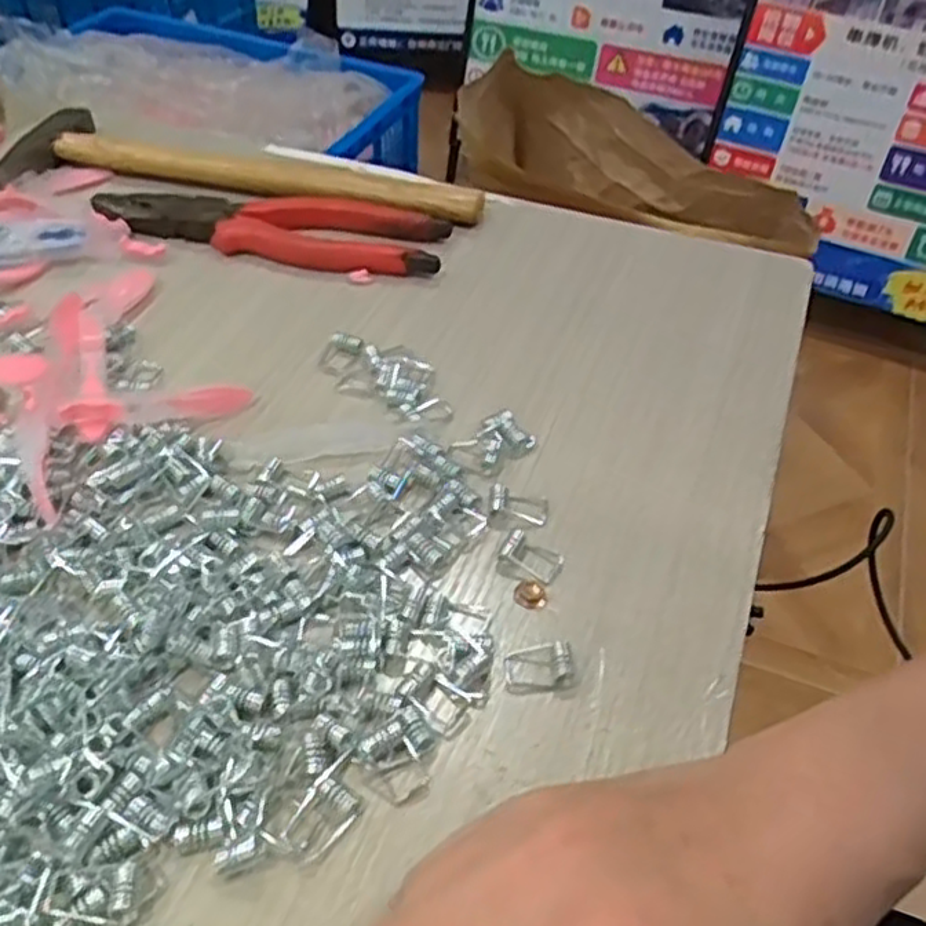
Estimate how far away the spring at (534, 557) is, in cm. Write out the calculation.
Opposite edges: (501, 544), (555, 580)
Physical size across the line of sight ≈ 2.4 cm
Apparent size = √((555 - 501)² + (580 - 544)²) = 65 px
Focal length ≈ 860 px
Distance = focal length × physical size / apparent size = 860 × 2.4 / 65 = 31.8 cm
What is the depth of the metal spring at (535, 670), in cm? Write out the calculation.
Opposite edges: (503, 667), (575, 667)
Physical size across the line of sight ≈ 2.3 cm
Apparent size = 575 - 503 = 72 px
Distance = focal length × physical size / apparent size = 860 × 2.3 / 72 = 27.5 cm
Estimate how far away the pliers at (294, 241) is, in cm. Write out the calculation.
Opposite edges: (91, 198), (450, 237)
Physical size across the line of sight ≈ 19.0 cm
Apparent size = √((450 - 91)² + (237 - 198)²) = 361 px
Distance = focal length × physical size / apparent size = 860 × 19.0 / 361 = 45.3 cm
